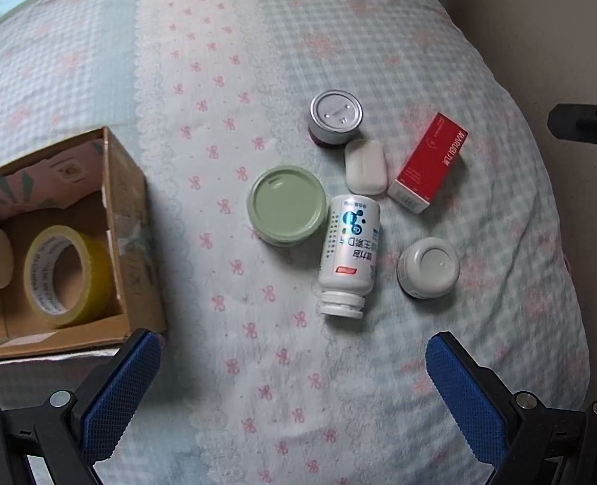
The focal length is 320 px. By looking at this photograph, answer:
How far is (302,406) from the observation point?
26.6 centimetres

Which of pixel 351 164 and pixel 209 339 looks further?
pixel 351 164

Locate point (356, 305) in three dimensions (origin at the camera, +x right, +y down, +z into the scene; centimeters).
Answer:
(4.9, 5.3, 26.0)

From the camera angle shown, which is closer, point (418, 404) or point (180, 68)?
point (418, 404)

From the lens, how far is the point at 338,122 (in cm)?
29.0

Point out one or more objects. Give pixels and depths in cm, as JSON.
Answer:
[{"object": "red carton", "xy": [430, 163], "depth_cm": 28.7}, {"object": "silver-lidded jar", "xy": [335, 115], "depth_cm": 29.1}, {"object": "white case", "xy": [365, 166], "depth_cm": 30.5}, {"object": "cardboard box", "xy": [118, 217], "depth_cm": 20.3}, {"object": "white pill bottle", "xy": [348, 253], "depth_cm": 26.1}, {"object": "green-lidded jar", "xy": [288, 205], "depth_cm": 27.0}]

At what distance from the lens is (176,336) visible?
272mm

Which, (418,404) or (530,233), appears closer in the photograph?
(418,404)

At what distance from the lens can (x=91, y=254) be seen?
0.791 feet

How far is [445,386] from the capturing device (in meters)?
0.09

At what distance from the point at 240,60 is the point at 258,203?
0.20 meters

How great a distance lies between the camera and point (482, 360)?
28.1 cm

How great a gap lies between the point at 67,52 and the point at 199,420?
1.718 feet

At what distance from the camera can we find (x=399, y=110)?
0.34 meters

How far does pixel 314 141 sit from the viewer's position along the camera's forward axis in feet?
1.07

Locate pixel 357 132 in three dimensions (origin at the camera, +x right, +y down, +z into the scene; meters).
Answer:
(0.065, -0.121, 0.329)

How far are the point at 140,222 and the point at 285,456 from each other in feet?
0.84

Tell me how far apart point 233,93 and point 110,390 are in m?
0.33
